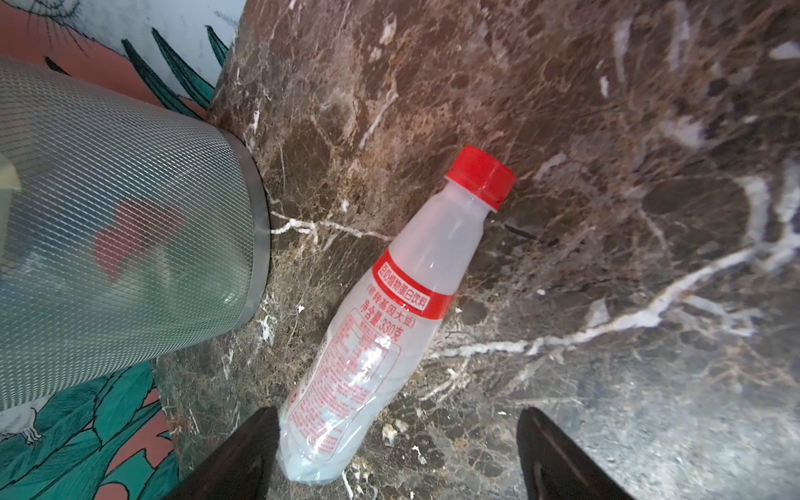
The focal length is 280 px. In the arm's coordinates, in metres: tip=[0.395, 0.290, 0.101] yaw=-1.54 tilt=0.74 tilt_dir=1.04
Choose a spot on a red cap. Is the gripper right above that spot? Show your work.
Red cap: at (479, 171)
Spot straight below the gripper: (482, 341)
Error right in the picture ≈ 0.006 m
Error up in the picture ≈ 0.084 m
Picture right, in the arm's axes = (cos(yaw), sin(yaw)) = (cos(-1.54), sin(-1.54)) = (0.031, -1.000)
Picture up, in the arm's axes = (-sin(yaw), cos(yaw)) = (1.000, 0.031)
Move = error right × picture right + error up × picture up = 0.006 × (0.031, -1.000) + 0.084 × (1.000, 0.031) = (0.084, -0.003) m
Target = tip + move = (0.395, 0.290) + (0.084, -0.003) = (0.479, 0.287) m
Length of the move = √(0.084² + (-0.003)²) = 0.084 m
Lined up (within 0.02 m)? 0.084 ≥ 0.02, so no
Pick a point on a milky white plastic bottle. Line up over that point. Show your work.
Milky white plastic bottle: at (387, 320)
Spot straight below the gripper: (482, 341)
Error right in the picture ≈ -0.029 m
Error up in the picture ≈ 0.018 m
Picture right, in the arm's axes = (cos(yaw), sin(yaw)) = (cos(-1.54), sin(-1.54)) = (0.031, -1.000)
Picture up, in the arm's axes = (-sin(yaw), cos(yaw)) = (1.000, 0.031)
Move = error right × picture right + error up × picture up = -0.029 × (0.031, -1.000) + 0.018 × (1.000, 0.031) = (0.017, 0.030) m
Target = tip + move = (0.395, 0.290) + (0.017, 0.030) = (0.412, 0.320) m
Length of the move = √(0.017² + 0.030²) = 0.034 m
Lined up to begin with (within 0.02 m)? 0.034 ≥ 0.02, so no
